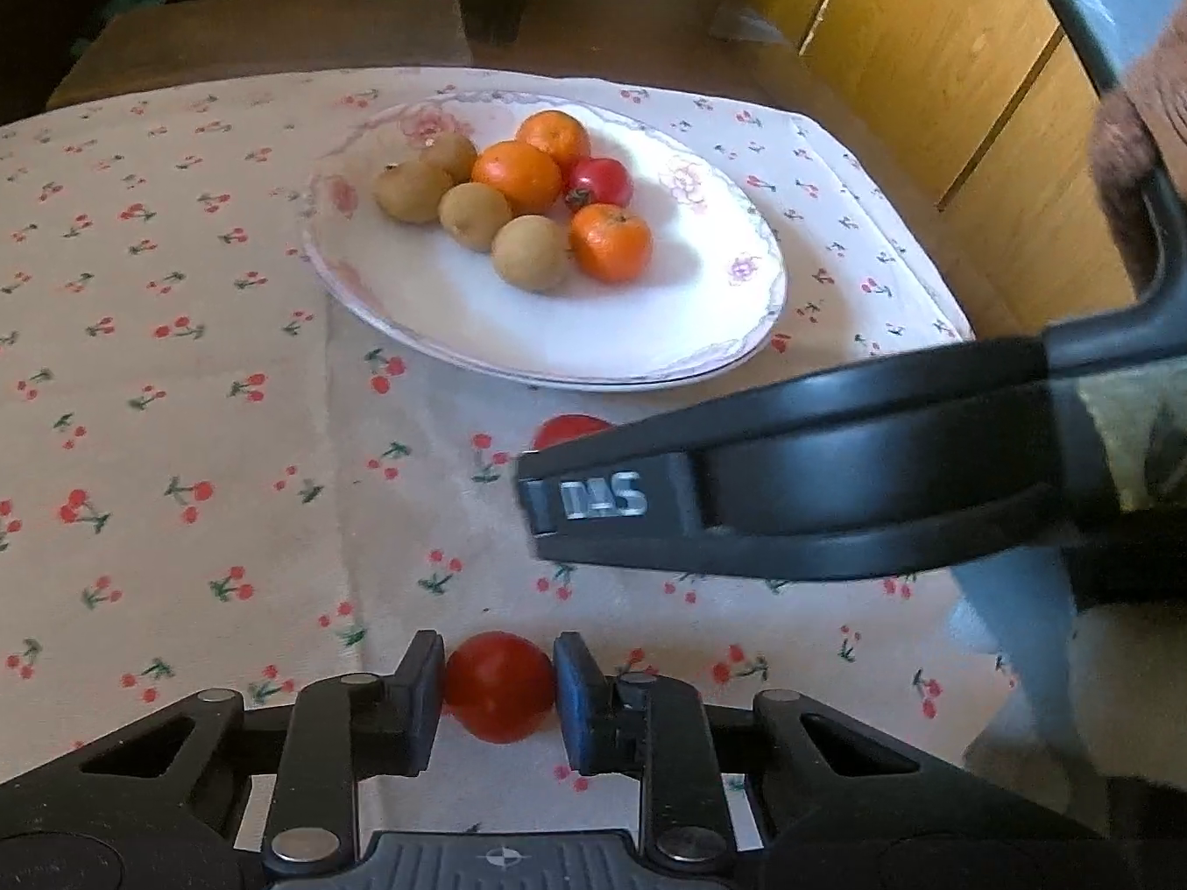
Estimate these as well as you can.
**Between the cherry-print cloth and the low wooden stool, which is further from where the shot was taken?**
Probably the low wooden stool.

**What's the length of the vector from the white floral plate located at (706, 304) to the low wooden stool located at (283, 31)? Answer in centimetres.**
Somewhere around 34.3 centimeters.

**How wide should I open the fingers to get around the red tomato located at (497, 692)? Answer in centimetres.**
Around 2.6 centimeters, I'd say.

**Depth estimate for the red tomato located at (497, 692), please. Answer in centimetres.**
The camera is 14.0 centimeters from the red tomato located at (497, 692).

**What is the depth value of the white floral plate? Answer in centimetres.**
24.0 centimeters.

